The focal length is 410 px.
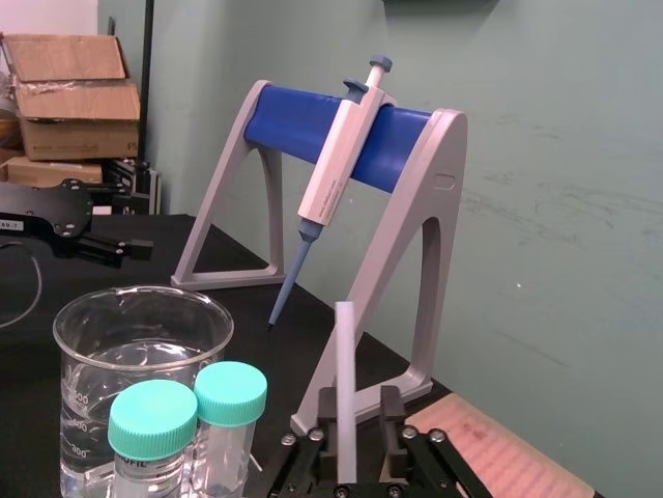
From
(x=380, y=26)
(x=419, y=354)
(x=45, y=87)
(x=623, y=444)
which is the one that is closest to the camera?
(x=419, y=354)

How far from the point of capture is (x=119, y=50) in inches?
60.96

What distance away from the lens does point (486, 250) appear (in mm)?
686

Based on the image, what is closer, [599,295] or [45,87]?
[599,295]

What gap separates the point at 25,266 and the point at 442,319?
648 mm

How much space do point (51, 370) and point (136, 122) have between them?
153.1 cm

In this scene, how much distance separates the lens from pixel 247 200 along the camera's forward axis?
1.209m

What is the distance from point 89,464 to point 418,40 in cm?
79.0

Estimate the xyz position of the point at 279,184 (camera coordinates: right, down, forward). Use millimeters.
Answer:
(-76, -96, 551)

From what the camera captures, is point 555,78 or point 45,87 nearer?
point 555,78

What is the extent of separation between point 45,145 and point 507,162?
160.1cm

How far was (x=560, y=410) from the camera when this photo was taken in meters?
0.618

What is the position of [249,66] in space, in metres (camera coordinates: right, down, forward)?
(-0.244, -0.533, 1.146)

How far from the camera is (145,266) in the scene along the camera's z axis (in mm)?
572

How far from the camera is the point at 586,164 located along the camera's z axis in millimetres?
572

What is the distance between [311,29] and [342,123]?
75.7 centimetres

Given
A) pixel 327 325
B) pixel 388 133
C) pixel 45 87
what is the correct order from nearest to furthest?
pixel 388 133, pixel 327 325, pixel 45 87

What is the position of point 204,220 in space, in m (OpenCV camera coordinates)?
(-0.160, -0.043, 0.499)

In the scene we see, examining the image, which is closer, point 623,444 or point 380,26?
point 623,444

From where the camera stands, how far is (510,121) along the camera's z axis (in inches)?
25.28

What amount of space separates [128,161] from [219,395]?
1.715 m

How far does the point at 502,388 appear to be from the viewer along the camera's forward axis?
0.682 metres

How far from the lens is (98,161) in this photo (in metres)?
1.647
